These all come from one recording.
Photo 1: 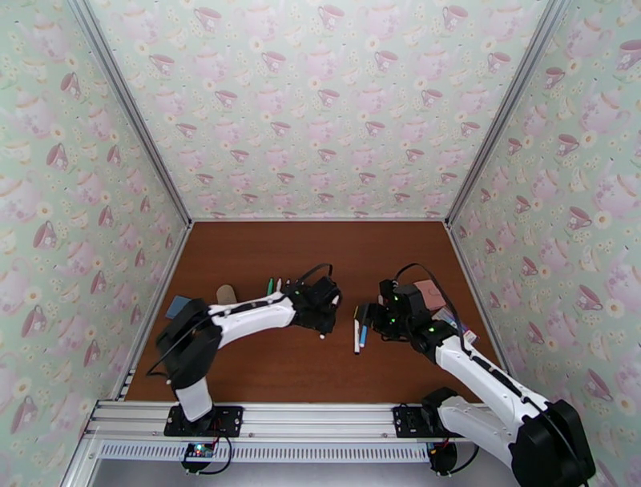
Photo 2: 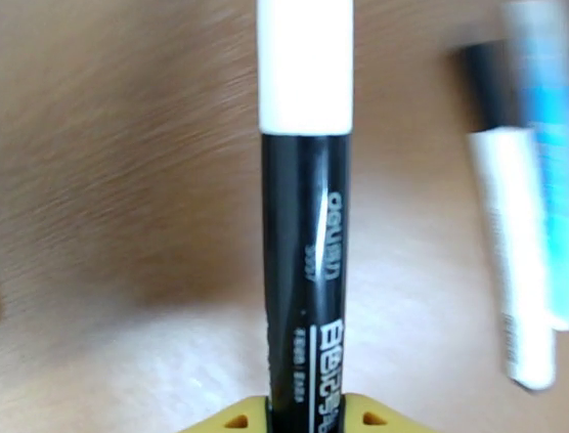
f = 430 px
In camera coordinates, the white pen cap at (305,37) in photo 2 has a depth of 5.9 centimeters.
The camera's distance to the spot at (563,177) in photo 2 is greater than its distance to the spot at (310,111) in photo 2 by 7.5 centimeters.
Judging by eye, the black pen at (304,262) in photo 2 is 6.8 centimeters from the camera.
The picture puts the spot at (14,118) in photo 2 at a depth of 11.2 centimeters.
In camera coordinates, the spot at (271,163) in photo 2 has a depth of 6.6 centimeters.
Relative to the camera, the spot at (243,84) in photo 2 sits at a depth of 12.3 centimeters.
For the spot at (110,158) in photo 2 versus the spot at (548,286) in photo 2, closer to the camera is the spot at (110,158) in photo 2.
